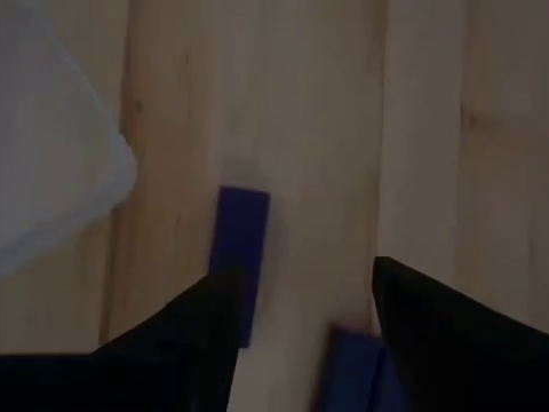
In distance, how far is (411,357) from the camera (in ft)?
0.268

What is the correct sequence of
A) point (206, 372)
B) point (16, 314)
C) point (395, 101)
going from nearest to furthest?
point (206, 372) → point (16, 314) → point (395, 101)

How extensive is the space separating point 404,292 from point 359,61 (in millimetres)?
155

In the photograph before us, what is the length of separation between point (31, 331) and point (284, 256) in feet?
0.413

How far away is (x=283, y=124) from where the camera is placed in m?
0.195

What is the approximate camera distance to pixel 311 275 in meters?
0.193

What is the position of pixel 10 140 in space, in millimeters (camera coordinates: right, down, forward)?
(-126, -31, 176)

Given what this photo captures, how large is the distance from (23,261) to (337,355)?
158mm

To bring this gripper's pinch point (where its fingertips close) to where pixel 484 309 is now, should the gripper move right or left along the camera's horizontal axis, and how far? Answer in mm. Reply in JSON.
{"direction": "right", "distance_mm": 31}

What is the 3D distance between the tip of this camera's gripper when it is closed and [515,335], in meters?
0.057

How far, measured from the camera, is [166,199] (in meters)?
0.185

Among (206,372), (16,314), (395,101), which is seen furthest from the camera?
(395,101)

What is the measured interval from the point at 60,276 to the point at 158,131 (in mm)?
85

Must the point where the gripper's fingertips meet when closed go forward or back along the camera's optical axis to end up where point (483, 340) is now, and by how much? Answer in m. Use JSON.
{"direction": "back", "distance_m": 0.050}

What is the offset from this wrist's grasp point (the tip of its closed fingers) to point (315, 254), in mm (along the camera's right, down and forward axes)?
(11, 5, 85)

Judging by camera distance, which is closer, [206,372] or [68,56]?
[206,372]

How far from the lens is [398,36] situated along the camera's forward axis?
20.6 centimetres

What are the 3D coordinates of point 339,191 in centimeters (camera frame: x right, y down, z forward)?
(3.4, -0.8, 19.7)

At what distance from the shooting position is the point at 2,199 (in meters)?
0.174

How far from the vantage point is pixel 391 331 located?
3.61 inches

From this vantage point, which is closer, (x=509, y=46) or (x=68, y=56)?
(x=68, y=56)

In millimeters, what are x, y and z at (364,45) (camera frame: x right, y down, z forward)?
(49, -88, 203)

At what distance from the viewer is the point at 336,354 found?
0.184 metres

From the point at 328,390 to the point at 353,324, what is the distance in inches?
1.39

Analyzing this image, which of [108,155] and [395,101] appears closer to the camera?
[108,155]

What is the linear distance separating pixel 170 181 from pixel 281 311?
8.7 cm

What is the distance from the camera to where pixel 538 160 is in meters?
0.215
